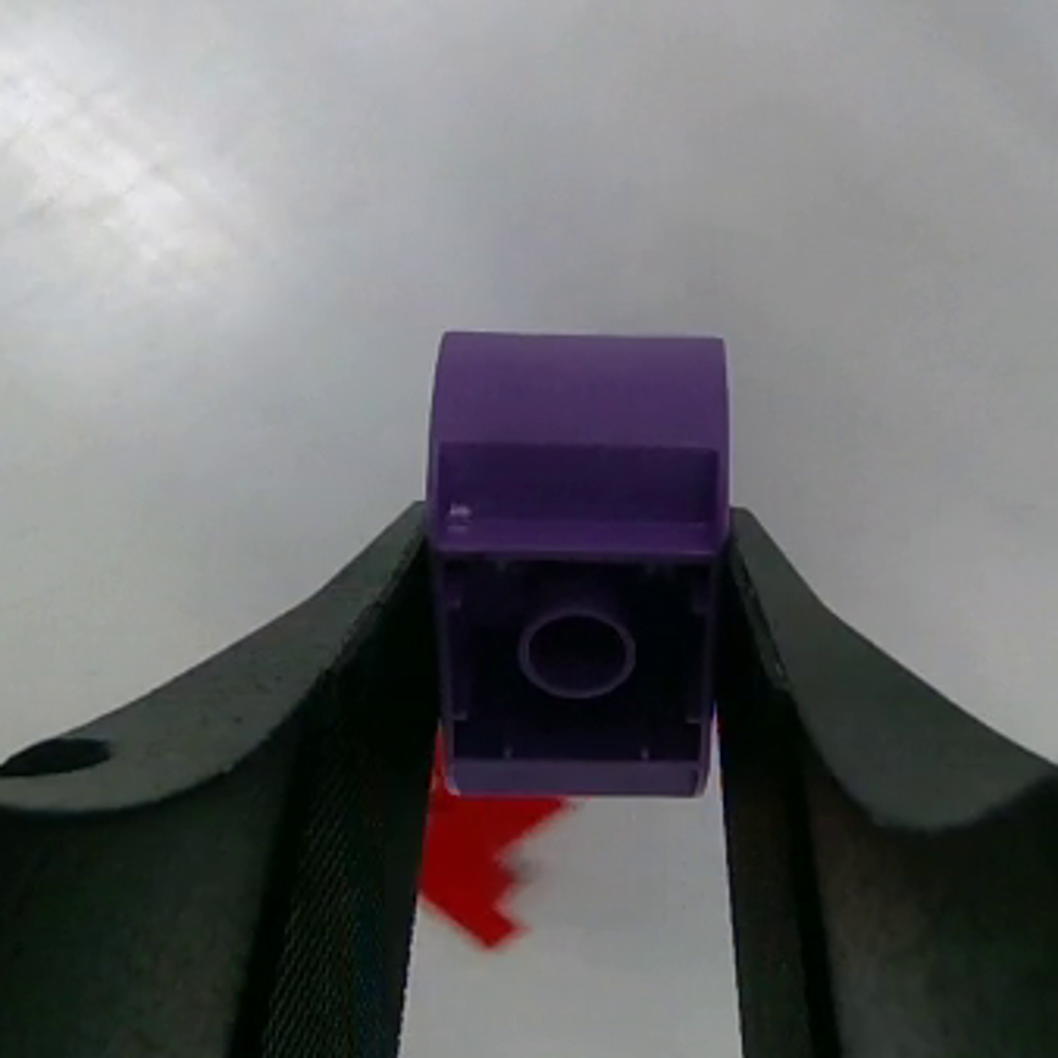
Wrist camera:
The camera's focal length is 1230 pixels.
The real-world width of the purple lego is close to 2.9 centimetres.
The estimated length of the purple lego is 5.2 centimetres.
